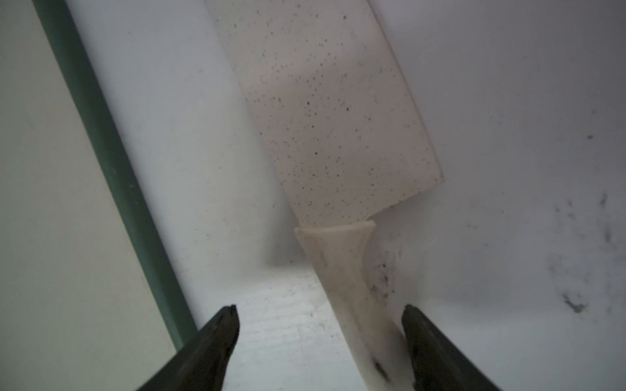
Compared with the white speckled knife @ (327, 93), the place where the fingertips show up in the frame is lower.
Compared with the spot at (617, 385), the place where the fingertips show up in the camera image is higher.
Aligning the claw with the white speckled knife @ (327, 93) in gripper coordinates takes 6 millimeters to the right and 82 millimeters up.
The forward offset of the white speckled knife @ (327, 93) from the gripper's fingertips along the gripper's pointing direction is 47 millimeters.
